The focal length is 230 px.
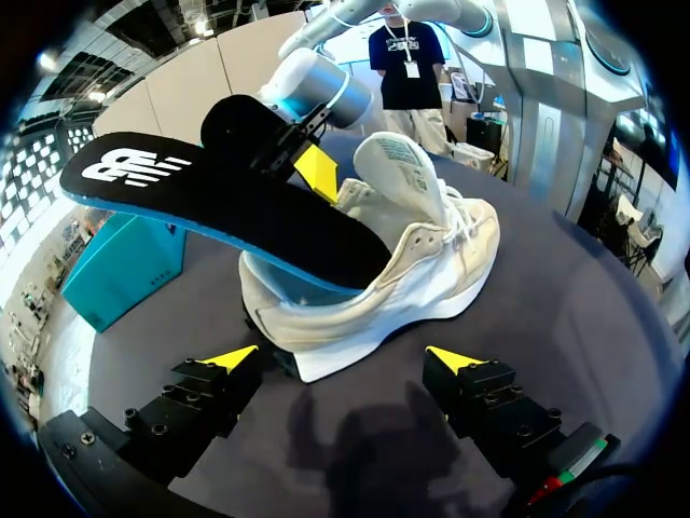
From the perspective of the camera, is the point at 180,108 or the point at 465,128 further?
the point at 465,128

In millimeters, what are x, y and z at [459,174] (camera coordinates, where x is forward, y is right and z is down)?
(415, 249, -192)

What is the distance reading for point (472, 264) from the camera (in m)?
0.187

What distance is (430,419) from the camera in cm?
14.2

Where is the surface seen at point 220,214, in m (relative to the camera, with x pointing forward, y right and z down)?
(0.080, -0.049, -0.020)

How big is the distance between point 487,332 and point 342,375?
0.477 ft

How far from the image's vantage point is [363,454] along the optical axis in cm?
13.1

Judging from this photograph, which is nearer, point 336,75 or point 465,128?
point 336,75

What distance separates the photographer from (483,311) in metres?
0.200

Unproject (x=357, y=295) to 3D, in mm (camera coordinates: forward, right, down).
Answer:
(148, 9, 20)

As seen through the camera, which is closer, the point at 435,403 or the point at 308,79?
the point at 435,403

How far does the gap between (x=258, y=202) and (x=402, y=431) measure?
18.7 centimetres

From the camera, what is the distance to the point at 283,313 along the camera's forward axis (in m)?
0.138

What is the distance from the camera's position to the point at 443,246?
162 mm

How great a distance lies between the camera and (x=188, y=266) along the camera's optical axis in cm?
35.4

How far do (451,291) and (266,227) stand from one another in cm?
16.3

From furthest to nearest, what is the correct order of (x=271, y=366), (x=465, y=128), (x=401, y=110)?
(x=465, y=128) → (x=401, y=110) → (x=271, y=366)

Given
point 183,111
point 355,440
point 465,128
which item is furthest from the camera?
point 465,128

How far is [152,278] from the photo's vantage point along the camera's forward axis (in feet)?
1.010

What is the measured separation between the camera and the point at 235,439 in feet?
0.482

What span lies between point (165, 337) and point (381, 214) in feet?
1.086

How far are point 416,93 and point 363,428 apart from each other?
5.295 ft

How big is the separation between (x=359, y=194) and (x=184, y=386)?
0.593ft
